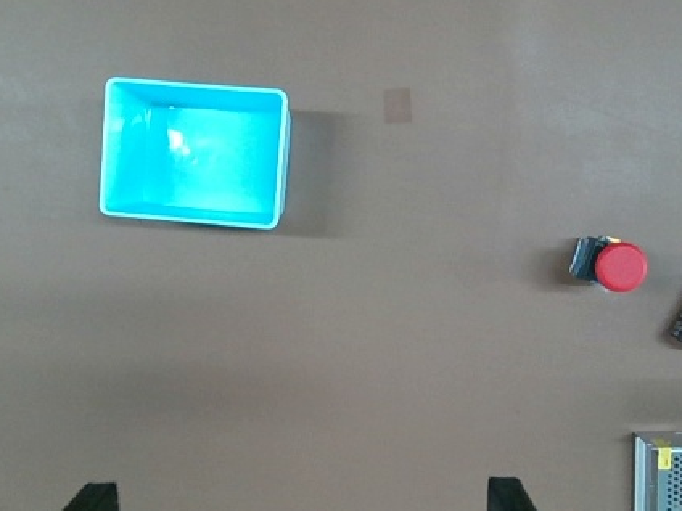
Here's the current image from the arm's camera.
[INFO] width (the red button located at (621, 267)) (inches): 1.5
[INFO] viewer distance to the red button located at (621, 267) (inches): 18.6
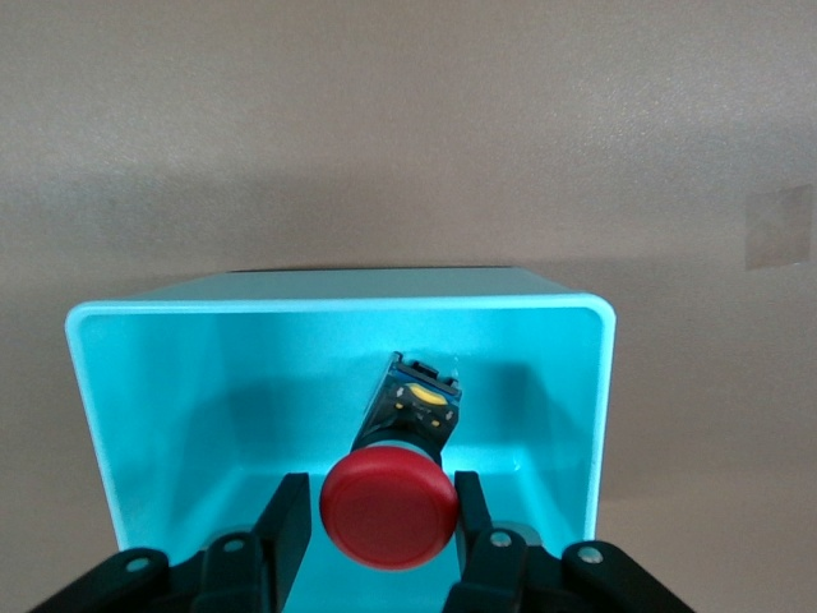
[INFO] viewer distance to the yellow button located at (429, 396) (inches): 6.6
